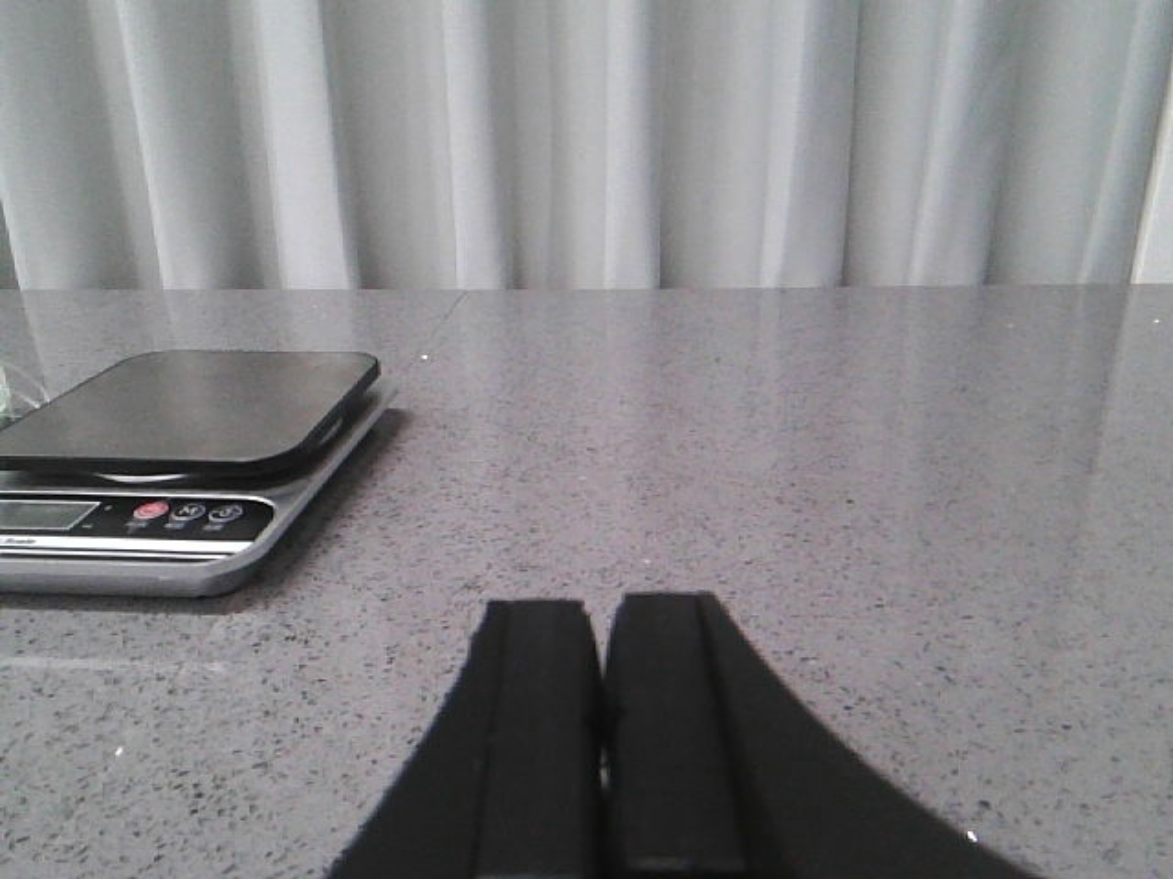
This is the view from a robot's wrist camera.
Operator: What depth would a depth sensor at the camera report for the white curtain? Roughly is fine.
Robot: It's roughly 75 centimetres from the lens.
